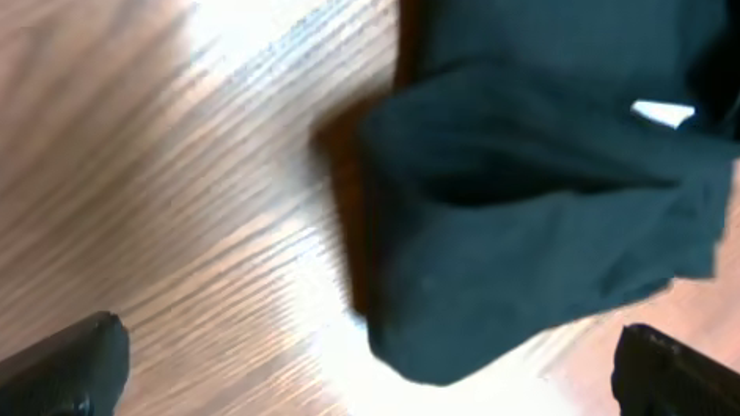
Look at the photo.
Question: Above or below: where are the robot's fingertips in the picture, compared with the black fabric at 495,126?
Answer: below

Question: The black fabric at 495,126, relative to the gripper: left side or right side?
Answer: right

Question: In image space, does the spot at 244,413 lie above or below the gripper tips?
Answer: below

